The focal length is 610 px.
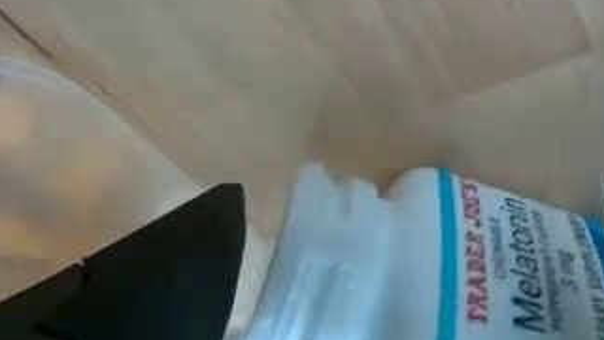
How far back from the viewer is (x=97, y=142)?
0.146 metres

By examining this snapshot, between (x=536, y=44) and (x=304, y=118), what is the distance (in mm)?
49

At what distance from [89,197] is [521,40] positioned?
4.48 inches

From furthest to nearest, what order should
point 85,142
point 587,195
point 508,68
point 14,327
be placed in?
point 85,142
point 587,195
point 508,68
point 14,327

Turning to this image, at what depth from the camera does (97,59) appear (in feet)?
0.416

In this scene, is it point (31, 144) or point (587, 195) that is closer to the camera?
point (587, 195)

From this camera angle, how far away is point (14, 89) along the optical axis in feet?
0.453

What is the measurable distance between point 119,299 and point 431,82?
0.068 meters

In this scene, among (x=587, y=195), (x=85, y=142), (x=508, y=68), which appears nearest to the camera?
(x=508, y=68)

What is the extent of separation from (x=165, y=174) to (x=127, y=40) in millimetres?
39

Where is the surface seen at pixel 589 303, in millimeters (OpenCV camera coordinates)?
(54, 25, 111)

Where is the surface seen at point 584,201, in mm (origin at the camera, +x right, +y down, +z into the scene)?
(62, 7, 128)

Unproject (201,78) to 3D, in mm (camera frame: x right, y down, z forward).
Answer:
(-20, -18, 125)

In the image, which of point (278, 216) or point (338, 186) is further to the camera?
point (278, 216)

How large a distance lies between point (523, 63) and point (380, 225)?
4.0 centimetres

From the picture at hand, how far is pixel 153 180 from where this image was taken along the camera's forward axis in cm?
15.3

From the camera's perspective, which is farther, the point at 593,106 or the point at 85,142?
the point at 85,142

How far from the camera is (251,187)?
0.149 meters

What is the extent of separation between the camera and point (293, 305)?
113 mm

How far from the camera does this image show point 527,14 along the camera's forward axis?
3.82 inches

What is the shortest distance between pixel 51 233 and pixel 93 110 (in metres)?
0.048

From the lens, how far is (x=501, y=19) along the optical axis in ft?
0.325

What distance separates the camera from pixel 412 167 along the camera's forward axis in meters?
0.131
